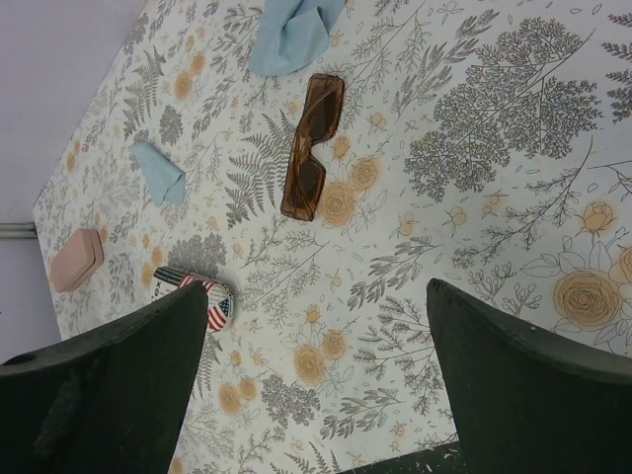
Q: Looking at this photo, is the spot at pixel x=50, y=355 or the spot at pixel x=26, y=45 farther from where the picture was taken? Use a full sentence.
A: Of the spot at pixel x=50, y=355 and the spot at pixel x=26, y=45, the one sitting further away is the spot at pixel x=26, y=45.
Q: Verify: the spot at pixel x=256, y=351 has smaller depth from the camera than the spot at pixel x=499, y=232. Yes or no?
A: no
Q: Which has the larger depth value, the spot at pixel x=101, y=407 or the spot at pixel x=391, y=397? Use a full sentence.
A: Between the spot at pixel x=391, y=397 and the spot at pixel x=101, y=407, the one that lies farther from the camera is the spot at pixel x=391, y=397.
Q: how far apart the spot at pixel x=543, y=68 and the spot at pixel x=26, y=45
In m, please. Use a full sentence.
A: Taking depth into account, the spot at pixel x=543, y=68 and the spot at pixel x=26, y=45 are 0.700 meters apart.
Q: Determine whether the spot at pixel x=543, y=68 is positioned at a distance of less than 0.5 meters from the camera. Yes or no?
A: yes
